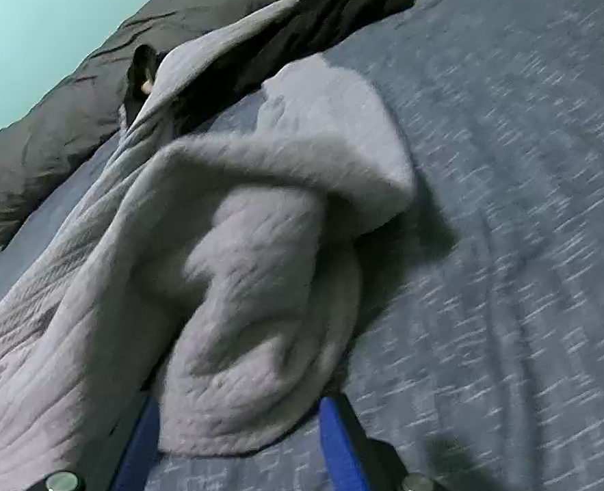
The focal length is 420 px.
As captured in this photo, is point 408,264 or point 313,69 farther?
point 313,69

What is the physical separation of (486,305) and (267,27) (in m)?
0.529

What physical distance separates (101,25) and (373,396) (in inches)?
46.30

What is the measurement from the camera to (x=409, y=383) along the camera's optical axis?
0.169m

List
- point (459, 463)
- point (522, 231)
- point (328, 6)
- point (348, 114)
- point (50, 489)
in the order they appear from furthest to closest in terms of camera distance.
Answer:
point (328, 6), point (348, 114), point (522, 231), point (459, 463), point (50, 489)

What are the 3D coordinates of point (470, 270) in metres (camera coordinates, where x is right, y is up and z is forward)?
(0.079, -0.010, 0.187)

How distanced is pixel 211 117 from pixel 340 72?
24.0 centimetres

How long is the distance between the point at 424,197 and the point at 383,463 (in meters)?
0.177

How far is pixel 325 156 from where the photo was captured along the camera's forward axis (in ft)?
0.545

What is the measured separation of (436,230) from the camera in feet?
0.702

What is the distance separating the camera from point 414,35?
1.228ft

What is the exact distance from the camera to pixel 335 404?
0.106 metres

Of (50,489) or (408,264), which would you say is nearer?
(50,489)

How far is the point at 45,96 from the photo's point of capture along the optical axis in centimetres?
95.2

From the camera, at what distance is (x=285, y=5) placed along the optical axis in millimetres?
573

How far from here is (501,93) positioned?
0.247 m

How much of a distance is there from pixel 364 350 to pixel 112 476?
0.140 m

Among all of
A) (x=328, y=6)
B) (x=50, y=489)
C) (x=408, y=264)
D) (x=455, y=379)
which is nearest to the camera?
(x=50, y=489)

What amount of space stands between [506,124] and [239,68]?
1.356ft

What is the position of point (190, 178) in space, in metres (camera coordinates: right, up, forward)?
(-0.044, 0.027, 0.165)

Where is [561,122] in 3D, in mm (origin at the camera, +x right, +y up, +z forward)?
(151, 74, 202)

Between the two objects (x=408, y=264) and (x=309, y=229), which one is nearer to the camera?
(x=309, y=229)

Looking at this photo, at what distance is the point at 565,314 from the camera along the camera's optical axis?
145mm
